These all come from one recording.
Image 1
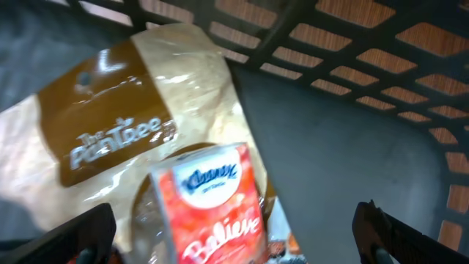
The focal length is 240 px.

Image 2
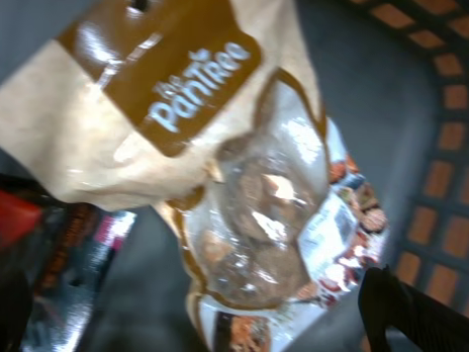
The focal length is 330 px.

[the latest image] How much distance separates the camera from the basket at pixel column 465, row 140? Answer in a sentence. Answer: The camera depth at the basket at pixel column 465, row 140 is 218 mm.
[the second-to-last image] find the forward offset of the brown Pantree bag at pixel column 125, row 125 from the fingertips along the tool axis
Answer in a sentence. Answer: Looking down the gripper's axis, the fingertips are behind the brown Pantree bag at pixel column 125, row 125 by 53 mm.
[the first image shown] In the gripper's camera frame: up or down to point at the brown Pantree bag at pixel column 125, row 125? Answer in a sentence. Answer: For the fingers to point right at the brown Pantree bag at pixel column 125, row 125, the wrist-cam view says move up.
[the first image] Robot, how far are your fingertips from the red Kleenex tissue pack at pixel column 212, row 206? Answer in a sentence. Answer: The red Kleenex tissue pack at pixel column 212, row 206 is located 25 mm from the end effector's fingertips.
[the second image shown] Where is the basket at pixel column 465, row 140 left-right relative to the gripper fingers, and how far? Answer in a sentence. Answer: The off-center distance of the basket at pixel column 465, row 140 from the gripper centerline is 181 mm to the right.
